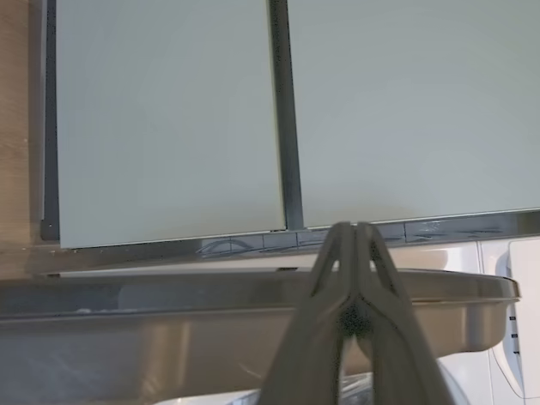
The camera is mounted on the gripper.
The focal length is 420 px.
Check if point (x=37, y=23) is closer to camera than point (x=127, y=244). (yes/no)
Answer:
no
Point (x=196, y=228) or point (x=463, y=160), which one's closer?
Answer:
point (x=463, y=160)
What's the depth to point (x=148, y=49)? Give it in millimetres. Just the number.
Answer:
670
Tell me how far into the scene point (x=426, y=183) sits, measured from the camera. Give it in millimetres. Just the number.
Answer:
508
How far apart, point to point, are point (x=426, y=183) and point (x=463, y=160)? Give it in millimetres. Just the number.
Answer:
54
How far from the camera would you say point (x=418, y=23) is? Give it in millimetres. Just the number.
Answer:
516
How long would a straight line from point (x=196, y=228) to point (x=148, y=49) be? Give it in millimetres. Just the number.
Answer:
284
